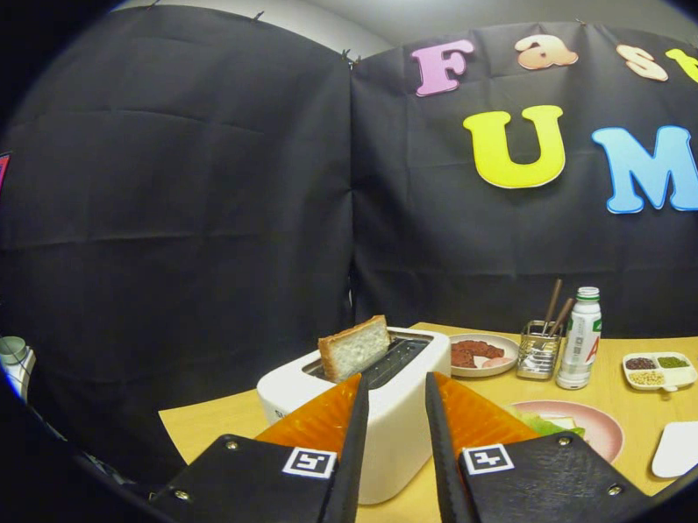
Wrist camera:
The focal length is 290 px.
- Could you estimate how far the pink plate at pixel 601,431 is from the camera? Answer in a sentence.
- The pink plate at pixel 601,431 appears at a camera distance of 18.9 centimeters.
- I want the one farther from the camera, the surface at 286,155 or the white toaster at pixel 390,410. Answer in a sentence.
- Measured from the camera, the farther of the surface at 286,155 and the white toaster at pixel 390,410 is the surface at 286,155.
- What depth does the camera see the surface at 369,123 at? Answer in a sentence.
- The picture puts the surface at 369,123 at a depth of 103.9 centimeters.
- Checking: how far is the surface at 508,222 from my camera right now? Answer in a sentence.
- From the viewpoint of this photo, the surface at 508,222 is 72.2 centimeters away.
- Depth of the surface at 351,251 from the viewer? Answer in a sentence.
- Measured from the camera, the surface at 351,251 is 109.6 centimeters away.
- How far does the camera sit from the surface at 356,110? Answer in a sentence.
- From the look of it, the surface at 356,110 is 108.1 centimeters from the camera.
